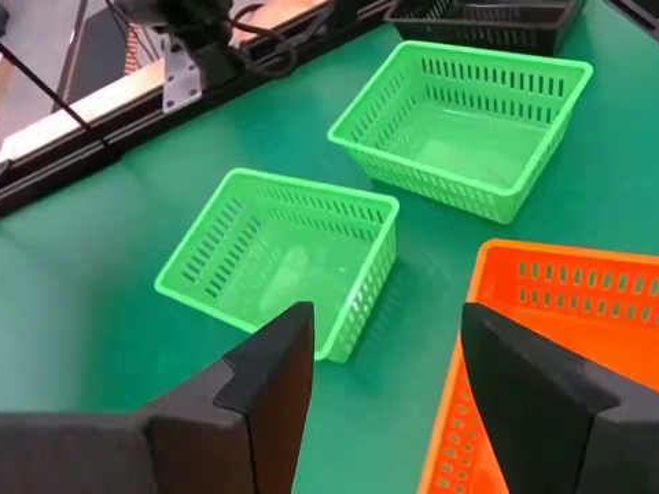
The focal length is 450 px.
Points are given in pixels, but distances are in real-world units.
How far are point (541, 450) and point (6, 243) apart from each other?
634 mm

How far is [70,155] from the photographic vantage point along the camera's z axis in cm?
55.3

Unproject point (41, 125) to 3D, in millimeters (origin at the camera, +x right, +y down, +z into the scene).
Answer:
(-415, -175, 657)

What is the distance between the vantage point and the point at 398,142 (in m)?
0.383

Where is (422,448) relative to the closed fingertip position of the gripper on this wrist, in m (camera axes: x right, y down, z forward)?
(0.040, 0.098, 0.149)

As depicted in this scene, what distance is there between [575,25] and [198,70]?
15.96 inches

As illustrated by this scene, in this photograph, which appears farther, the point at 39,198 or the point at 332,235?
the point at 39,198

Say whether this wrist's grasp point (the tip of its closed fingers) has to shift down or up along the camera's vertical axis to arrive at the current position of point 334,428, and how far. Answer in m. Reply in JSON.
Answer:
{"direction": "down", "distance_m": 0.096}

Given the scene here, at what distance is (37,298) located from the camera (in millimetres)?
466

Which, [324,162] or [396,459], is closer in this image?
[396,459]

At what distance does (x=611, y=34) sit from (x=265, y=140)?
0.324 meters

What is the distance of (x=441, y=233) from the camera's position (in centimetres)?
32.5

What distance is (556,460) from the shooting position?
2.58 inches

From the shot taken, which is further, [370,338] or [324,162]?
[324,162]

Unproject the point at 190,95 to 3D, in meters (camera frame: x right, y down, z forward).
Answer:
(-0.160, -0.175, 0.521)

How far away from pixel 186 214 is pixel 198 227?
0.113 meters

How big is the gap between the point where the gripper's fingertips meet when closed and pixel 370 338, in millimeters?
201

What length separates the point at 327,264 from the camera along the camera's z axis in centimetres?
34.4

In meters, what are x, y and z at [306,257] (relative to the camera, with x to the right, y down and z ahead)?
(-0.017, 0.008, 0.354)

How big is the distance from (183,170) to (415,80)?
10.28 inches

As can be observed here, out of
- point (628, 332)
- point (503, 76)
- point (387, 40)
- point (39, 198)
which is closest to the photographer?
point (628, 332)

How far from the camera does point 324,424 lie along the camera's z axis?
28.7 centimetres

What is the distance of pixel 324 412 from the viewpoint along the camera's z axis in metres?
0.291

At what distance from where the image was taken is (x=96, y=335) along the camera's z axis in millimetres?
406

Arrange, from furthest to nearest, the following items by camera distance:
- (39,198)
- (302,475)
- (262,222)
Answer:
1. (39,198)
2. (262,222)
3. (302,475)

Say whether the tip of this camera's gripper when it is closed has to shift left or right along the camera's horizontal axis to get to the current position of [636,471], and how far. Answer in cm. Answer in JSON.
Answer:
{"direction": "right", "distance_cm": 2.1}

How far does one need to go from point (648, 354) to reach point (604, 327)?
25mm
